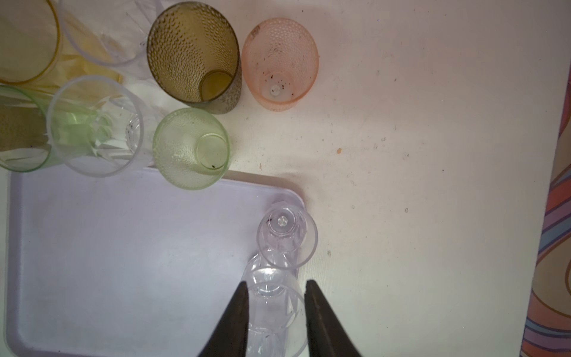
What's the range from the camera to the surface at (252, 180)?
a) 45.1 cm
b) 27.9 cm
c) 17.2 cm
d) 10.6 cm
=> b
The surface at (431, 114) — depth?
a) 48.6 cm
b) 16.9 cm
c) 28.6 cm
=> c
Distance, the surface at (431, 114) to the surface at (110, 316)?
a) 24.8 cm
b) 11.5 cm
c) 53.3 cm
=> c
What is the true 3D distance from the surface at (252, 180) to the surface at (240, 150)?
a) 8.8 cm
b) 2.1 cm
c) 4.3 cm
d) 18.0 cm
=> c
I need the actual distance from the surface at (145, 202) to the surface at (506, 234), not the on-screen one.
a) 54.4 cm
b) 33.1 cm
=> a
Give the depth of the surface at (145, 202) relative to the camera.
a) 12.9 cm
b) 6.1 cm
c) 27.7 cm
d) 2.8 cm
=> c
